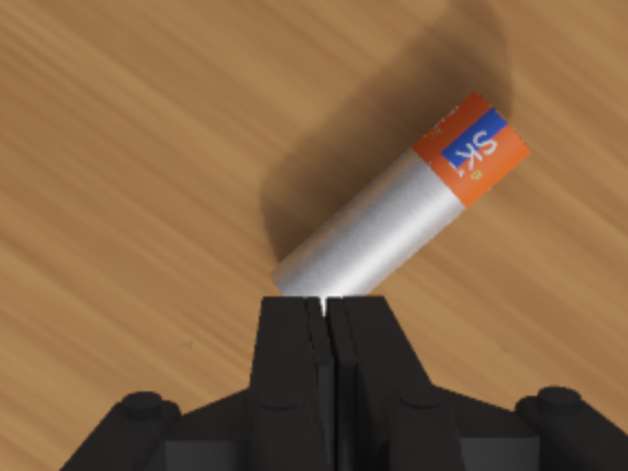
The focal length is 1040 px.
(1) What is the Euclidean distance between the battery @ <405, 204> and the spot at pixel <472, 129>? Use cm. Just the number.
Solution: 2.4
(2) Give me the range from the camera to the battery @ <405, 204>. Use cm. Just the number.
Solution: 25.9
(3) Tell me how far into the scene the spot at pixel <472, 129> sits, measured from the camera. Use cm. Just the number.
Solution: 25.7
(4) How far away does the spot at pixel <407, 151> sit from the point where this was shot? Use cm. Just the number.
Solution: 26.5
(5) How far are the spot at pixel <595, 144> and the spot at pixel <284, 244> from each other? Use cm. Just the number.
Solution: 8.6
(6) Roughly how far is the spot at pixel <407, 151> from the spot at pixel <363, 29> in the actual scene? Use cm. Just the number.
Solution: 3.3
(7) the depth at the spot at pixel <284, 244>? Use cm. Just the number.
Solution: 28.0
